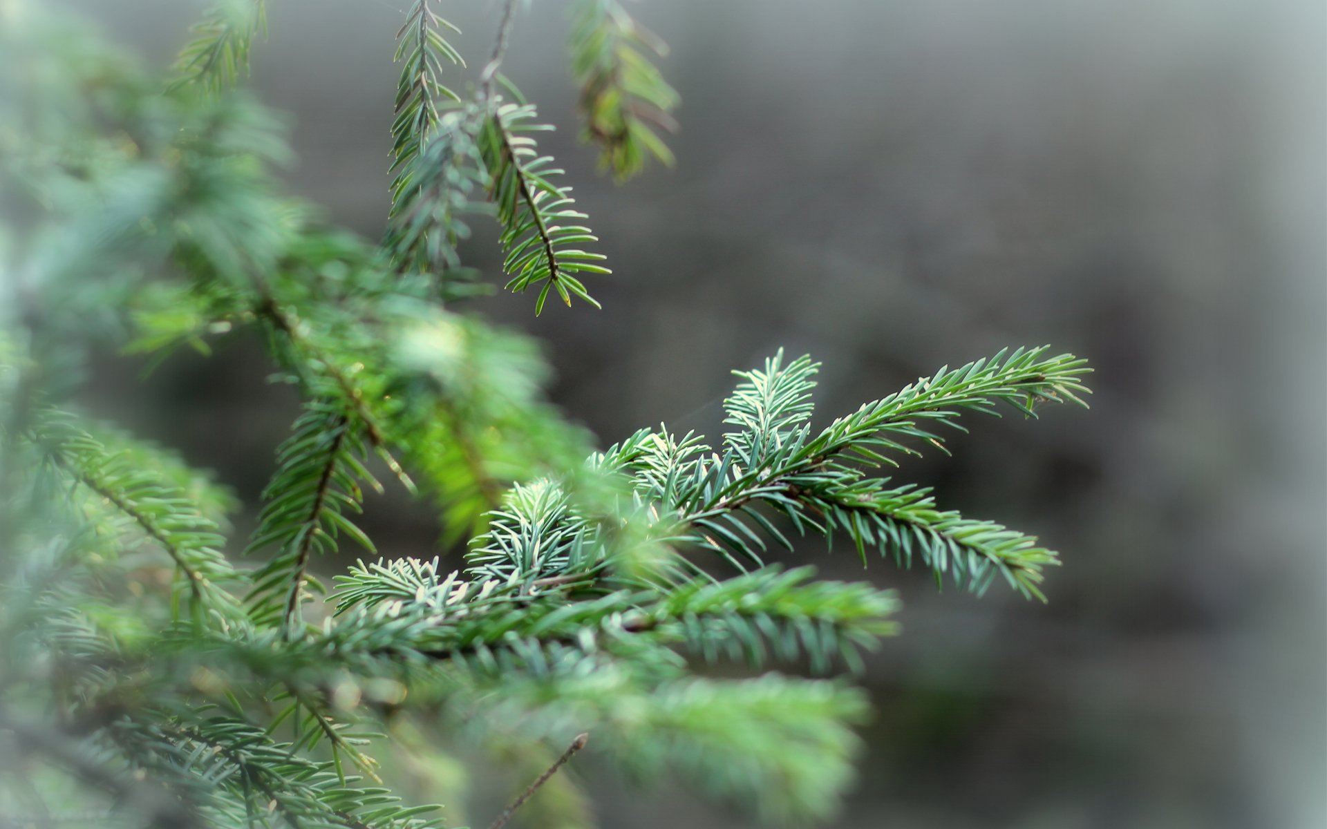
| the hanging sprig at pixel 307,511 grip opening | 3.0 centimetres |
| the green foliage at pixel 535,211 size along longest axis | 6.2 centimetres |
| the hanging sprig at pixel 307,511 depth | 25.5 centimetres |
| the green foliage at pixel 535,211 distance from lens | 27.2 centimetres |
